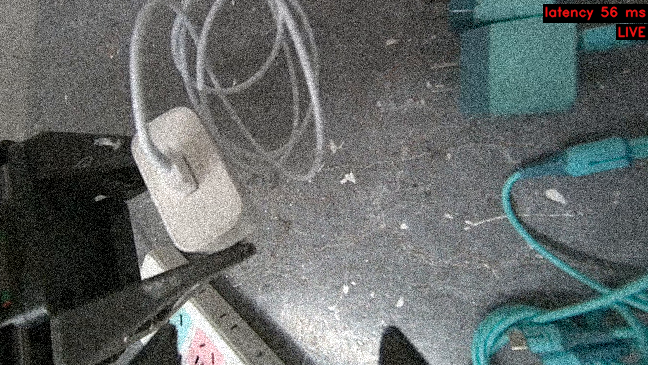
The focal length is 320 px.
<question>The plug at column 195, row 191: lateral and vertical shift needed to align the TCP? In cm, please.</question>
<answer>2.7 cm left, then 2.8 cm up</answer>
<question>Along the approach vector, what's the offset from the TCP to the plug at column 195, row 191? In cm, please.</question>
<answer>around 3.0 cm</answer>
